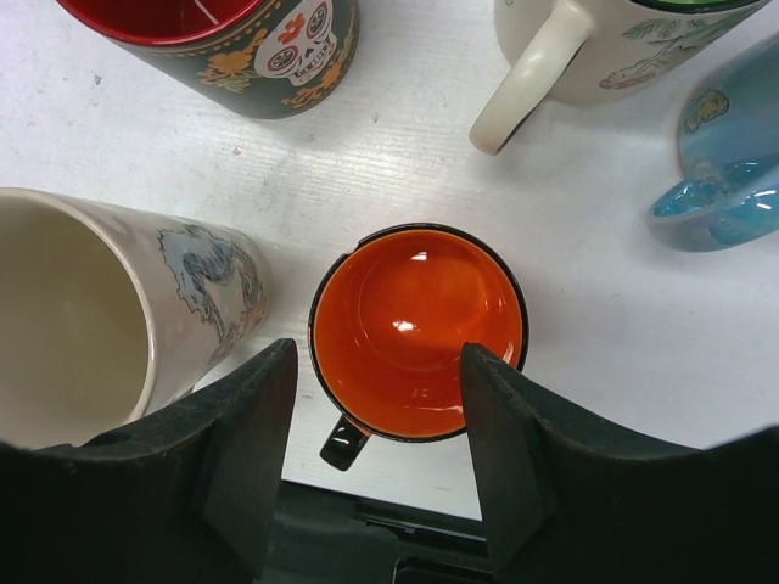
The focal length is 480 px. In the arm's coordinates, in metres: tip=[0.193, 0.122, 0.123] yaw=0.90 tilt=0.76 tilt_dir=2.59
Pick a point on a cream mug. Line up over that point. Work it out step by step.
Cream mug: pixel (558, 41)
Where the gripper would land: (405, 300)
Offset right in the image ≈ 0.059 m
Offset up in the image ≈ 0.103 m
Image right, in the arm's axes = (cos(yaw), sin(yaw)) = (cos(0.90), sin(0.90)) = (0.622, 0.783)
Image up, in the arm's axes = (-sin(yaw), cos(yaw)) = (-0.783, 0.622)
Move = offset right * image right + offset up * image up = 0.059 * (0.622, 0.783) + 0.103 * (-0.783, 0.622) = (-0.044, 0.110) m
New position = tip + move = (0.193, 0.122) + (-0.044, 0.110) = (0.149, 0.232) m
Distance to move = sqrt((-0.044)^2 + 0.110^2) = 0.118 m
Already lined up (within 0.02 m)? 0.118 >= 0.02, so no
